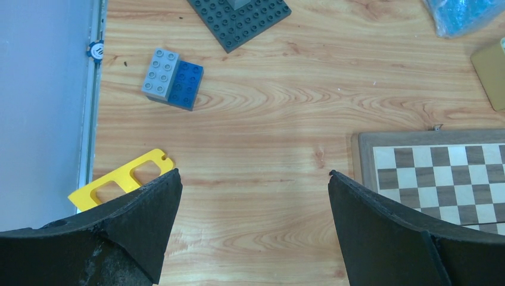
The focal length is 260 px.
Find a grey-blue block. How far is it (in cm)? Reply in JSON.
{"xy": [164, 67], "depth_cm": 34.0}
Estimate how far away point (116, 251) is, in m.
0.08
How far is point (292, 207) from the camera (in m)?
0.38
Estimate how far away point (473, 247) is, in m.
0.05
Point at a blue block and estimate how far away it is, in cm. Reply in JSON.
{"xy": [190, 71], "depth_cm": 36.6}
